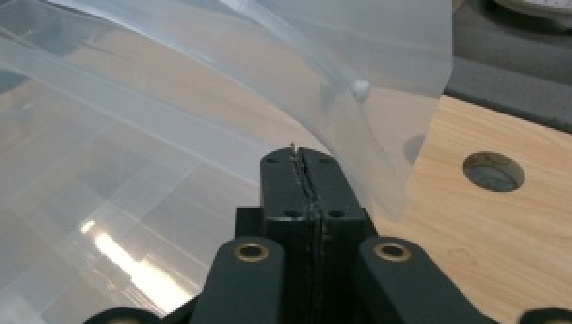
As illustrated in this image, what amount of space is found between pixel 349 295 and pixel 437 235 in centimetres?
28.0

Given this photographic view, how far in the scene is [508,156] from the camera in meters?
0.397

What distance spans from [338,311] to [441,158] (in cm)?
34.5

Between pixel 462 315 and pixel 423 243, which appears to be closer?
pixel 462 315

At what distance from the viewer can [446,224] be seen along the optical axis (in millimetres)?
349

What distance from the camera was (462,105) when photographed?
45.2cm

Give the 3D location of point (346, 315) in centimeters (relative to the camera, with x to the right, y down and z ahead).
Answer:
(1.2, 3.0, 8.5)

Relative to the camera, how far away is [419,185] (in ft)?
1.243

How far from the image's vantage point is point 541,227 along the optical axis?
0.341 meters

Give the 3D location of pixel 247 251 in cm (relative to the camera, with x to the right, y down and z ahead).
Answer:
(-0.7, 1.6, 7.6)

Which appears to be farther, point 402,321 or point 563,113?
point 563,113

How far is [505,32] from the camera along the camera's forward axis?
1.688 meters

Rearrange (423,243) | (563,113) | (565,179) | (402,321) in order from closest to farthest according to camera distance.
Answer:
(402,321), (423,243), (565,179), (563,113)

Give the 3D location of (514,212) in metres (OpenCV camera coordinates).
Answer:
(0.184, 0.041, 0.352)

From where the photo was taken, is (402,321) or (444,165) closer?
(402,321)

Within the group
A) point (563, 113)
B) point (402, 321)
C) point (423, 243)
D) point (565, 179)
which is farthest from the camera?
point (563, 113)

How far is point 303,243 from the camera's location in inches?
3.29

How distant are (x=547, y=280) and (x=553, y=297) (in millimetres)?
13

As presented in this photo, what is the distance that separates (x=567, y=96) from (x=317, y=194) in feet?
5.203

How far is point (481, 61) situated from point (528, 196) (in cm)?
136.1

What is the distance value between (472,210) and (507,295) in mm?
76

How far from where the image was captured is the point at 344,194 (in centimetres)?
9.3

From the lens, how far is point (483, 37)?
167.1cm
